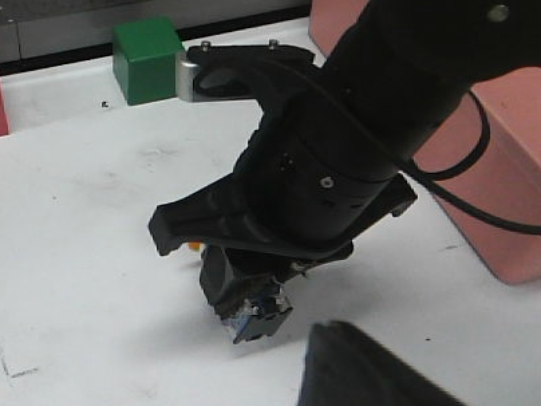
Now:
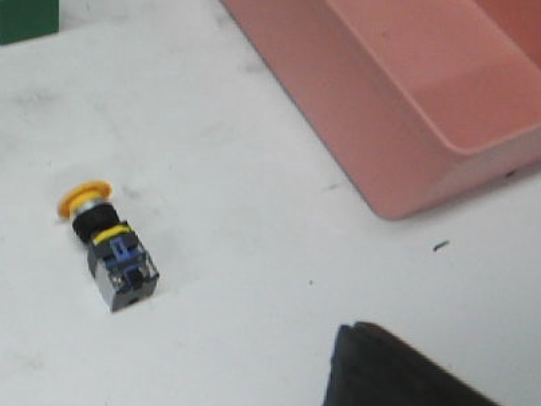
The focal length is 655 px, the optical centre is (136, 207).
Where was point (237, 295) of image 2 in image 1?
hidden
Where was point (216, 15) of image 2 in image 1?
hidden
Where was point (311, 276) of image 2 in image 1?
[427, 333]
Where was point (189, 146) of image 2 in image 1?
hidden
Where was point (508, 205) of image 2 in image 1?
out of view
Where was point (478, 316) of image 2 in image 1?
out of view
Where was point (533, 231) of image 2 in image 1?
out of view
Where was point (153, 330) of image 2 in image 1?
[264, 372]
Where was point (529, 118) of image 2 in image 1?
out of view
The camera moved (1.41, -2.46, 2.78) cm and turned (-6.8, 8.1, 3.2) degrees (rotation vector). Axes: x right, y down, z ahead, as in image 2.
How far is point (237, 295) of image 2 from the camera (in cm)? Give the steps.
Match in image 1: hidden, so can't triangulate
Depth by eye ~ 41.2 cm
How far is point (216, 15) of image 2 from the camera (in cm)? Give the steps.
Match in image 1: hidden, so can't triangulate
Depth by eye ~ 53.7 cm
